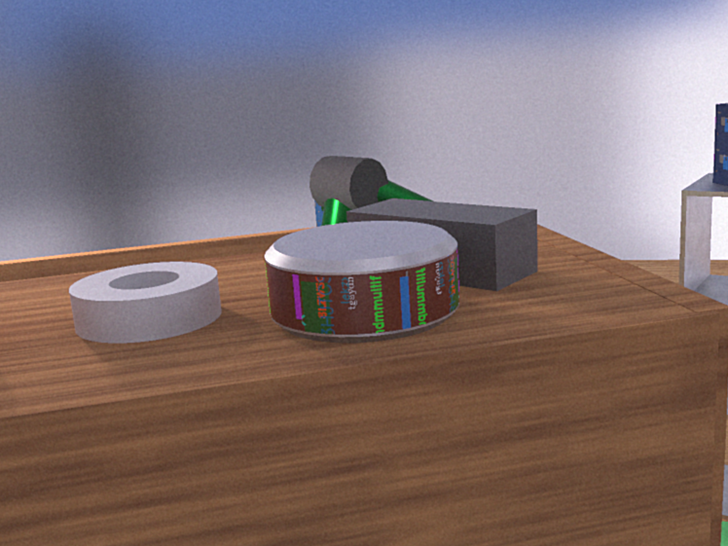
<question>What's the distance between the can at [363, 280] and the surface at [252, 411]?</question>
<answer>6.7 cm</answer>
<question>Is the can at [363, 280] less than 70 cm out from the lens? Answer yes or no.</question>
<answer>Yes</answer>
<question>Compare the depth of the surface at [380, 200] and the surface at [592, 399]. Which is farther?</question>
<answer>The surface at [380, 200]</answer>
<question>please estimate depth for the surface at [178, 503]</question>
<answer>32.4 cm</answer>
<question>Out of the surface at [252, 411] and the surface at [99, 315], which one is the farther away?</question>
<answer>The surface at [99, 315]</answer>
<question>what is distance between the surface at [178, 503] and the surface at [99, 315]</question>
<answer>9.4 cm</answer>
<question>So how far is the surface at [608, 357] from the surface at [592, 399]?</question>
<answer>1.9 cm</answer>
